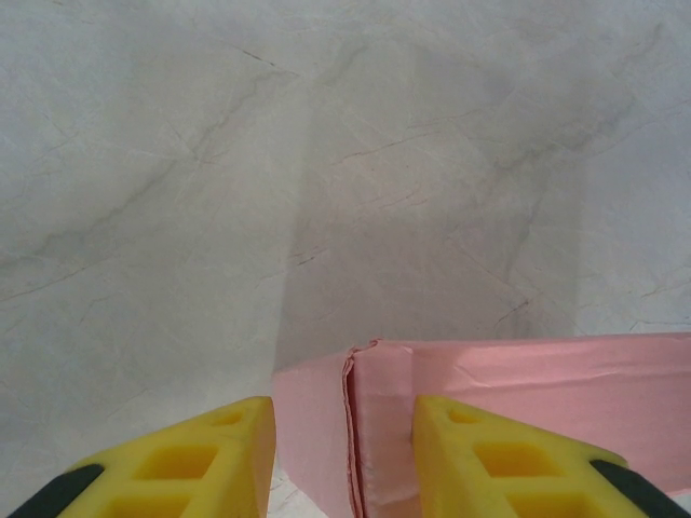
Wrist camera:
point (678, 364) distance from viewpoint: 0.120 metres
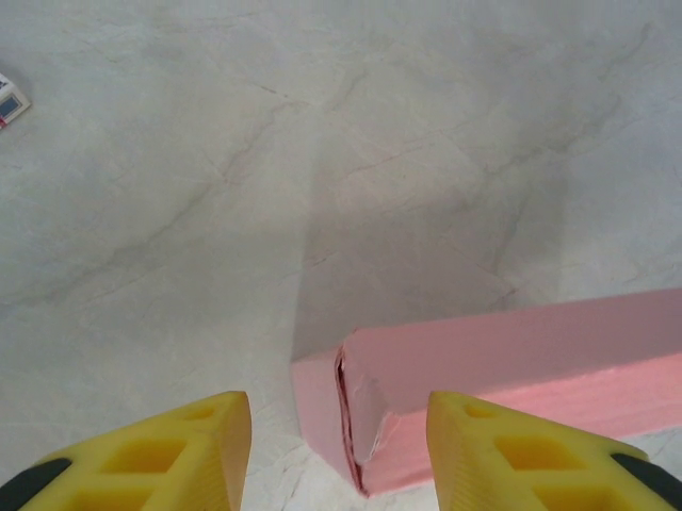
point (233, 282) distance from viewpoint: 0.228 metres
